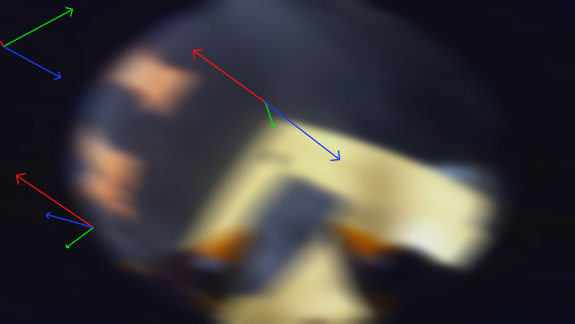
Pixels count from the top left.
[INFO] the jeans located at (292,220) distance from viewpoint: 275 mm
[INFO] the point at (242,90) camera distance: 371 mm
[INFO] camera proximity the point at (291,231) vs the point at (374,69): The point at (291,231)
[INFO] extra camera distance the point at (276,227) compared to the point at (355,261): 225 mm
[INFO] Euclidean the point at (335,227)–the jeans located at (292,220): 170 mm
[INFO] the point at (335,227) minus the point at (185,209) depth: -302 mm
